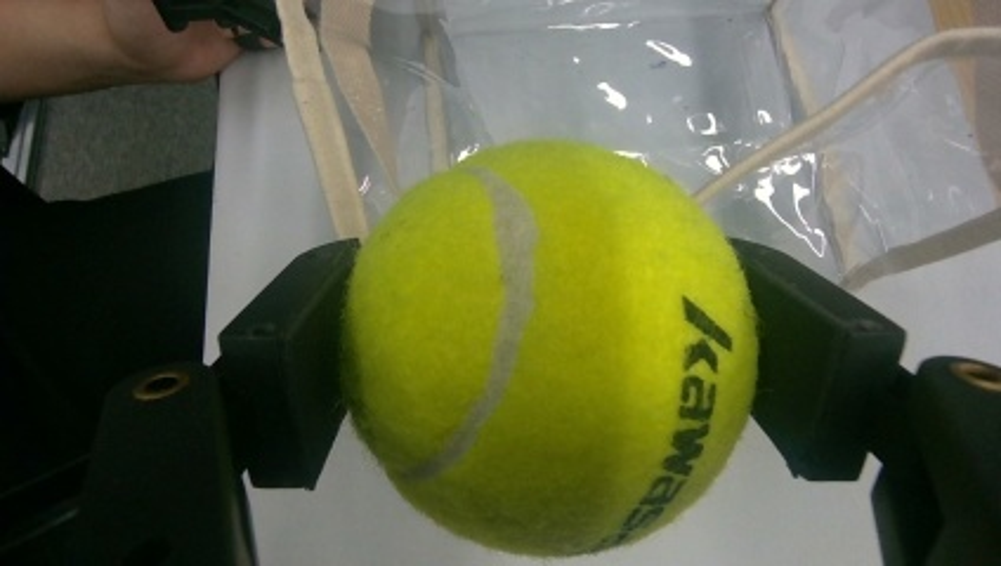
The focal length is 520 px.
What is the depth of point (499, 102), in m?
0.35
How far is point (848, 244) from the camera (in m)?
0.31
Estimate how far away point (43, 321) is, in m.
0.40
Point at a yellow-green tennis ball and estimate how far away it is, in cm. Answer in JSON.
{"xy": [551, 340], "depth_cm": 6.6}
